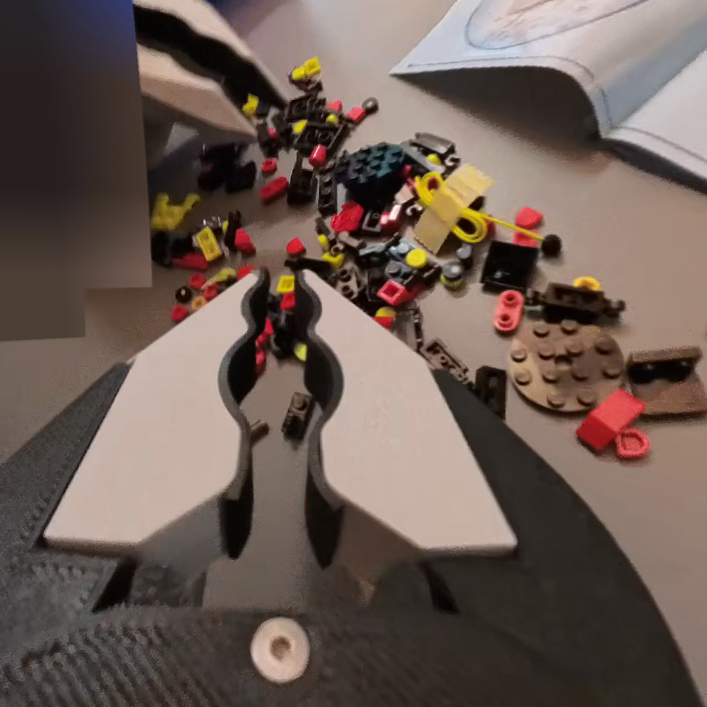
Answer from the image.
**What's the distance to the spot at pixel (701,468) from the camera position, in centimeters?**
14.7cm.

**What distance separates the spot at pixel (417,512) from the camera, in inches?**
I'd say 2.8in.

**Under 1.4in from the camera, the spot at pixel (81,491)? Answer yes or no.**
no

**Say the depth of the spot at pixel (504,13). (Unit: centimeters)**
Its depth is about 22.0cm.

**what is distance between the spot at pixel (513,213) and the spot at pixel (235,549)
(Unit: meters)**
About 0.156m apart.

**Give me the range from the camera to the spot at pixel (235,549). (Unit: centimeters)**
It's 13.4cm away.

